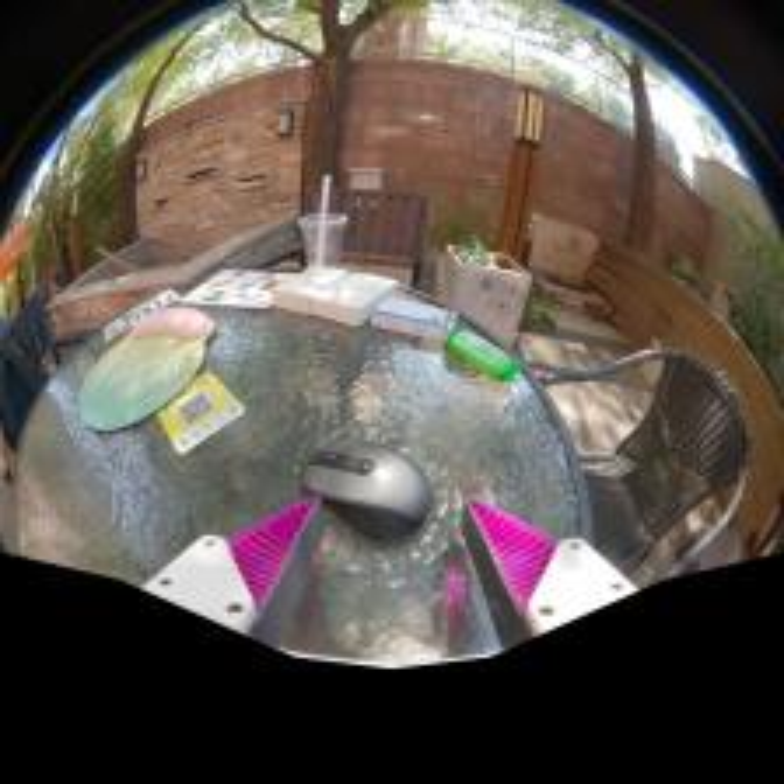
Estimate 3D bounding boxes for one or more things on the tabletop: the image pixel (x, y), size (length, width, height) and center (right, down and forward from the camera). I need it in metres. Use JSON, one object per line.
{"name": "gray computer mouse", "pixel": [372, 488], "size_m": [0.087, 0.056, 0.030], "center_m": [-0.017, 0.067, 0.205]}

